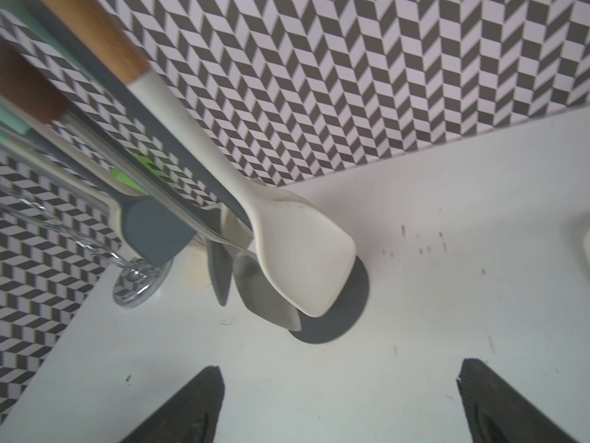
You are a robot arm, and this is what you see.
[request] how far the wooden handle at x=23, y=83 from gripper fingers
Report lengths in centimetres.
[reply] I estimate 18.8 cm.
